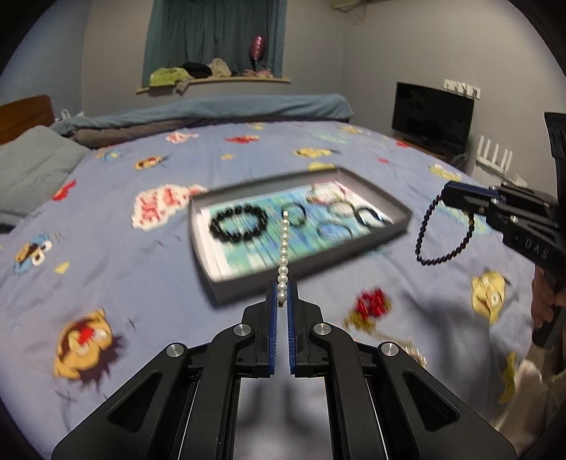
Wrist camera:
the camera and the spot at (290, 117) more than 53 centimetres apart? yes
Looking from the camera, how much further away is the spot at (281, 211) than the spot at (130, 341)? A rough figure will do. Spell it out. nineteen centimetres
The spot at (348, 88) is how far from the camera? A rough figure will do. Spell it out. two hundred one centimetres
